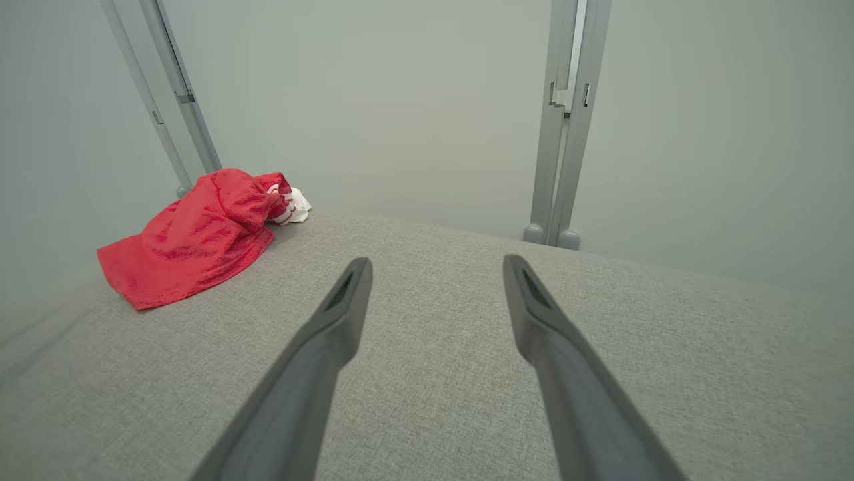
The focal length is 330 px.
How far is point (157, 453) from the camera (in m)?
0.19
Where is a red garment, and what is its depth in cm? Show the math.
Pixel: (205, 238)
Edge pixels: (121, 293), (284, 179)
Size in pixels = √((284 - 121)² + (293 - 179)²) = 199 px
Real size ≈ 21.8 cm
Distance from the camera = focal length · real size / size in pixels = 330 · 21.8 / 199 = 36.2 cm
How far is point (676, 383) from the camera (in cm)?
20.7
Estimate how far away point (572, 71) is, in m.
0.51
